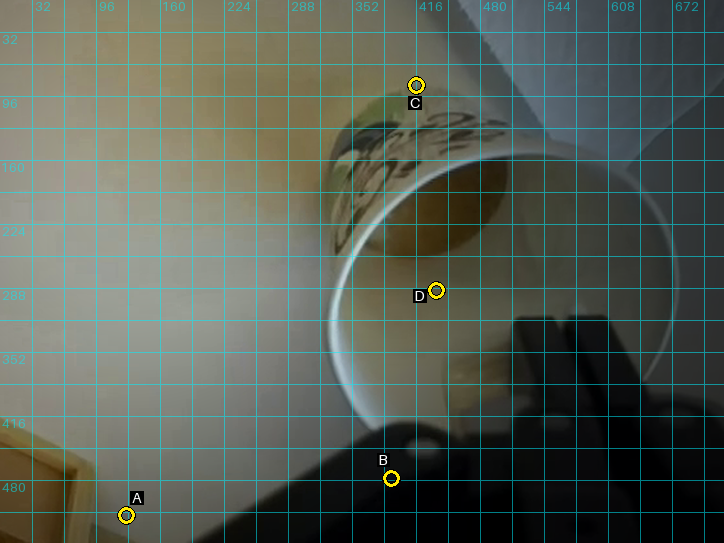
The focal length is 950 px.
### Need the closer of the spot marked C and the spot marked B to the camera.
The closer one is the spot marked B.

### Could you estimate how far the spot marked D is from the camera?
Close to 33.1 cm.

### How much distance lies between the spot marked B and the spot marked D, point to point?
Just about 22.0 cm.

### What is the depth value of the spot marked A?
Depth: 38.9 cm.

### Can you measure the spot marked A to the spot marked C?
My estimate is 20.8 cm.

